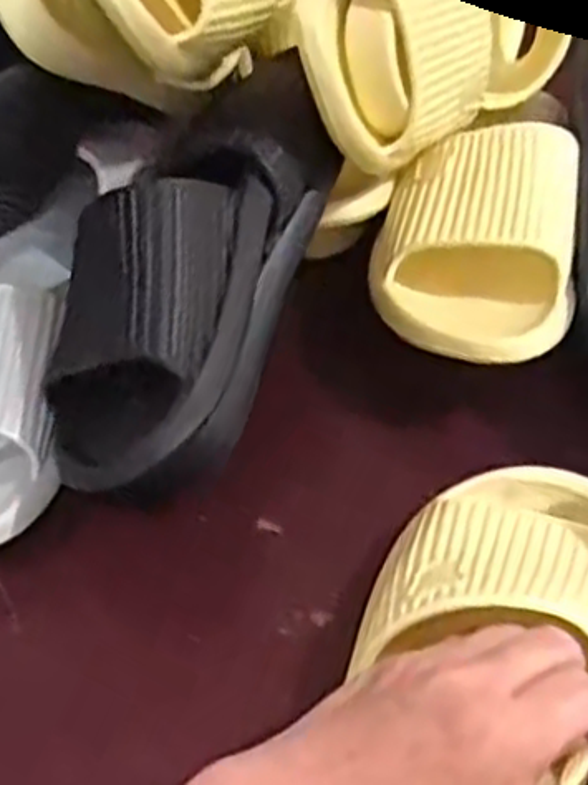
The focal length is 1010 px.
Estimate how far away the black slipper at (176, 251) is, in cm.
48.1
